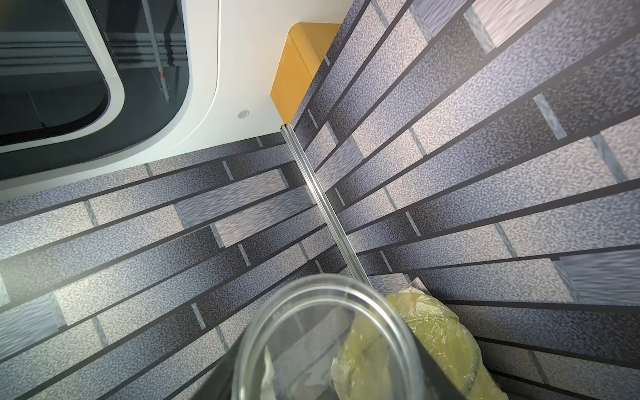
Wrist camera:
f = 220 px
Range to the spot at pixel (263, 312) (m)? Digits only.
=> 0.087
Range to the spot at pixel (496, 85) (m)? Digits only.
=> 0.385
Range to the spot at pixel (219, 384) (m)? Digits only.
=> 0.063
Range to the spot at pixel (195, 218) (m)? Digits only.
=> 0.671
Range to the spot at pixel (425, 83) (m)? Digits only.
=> 0.472
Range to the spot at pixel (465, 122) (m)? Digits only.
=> 0.439
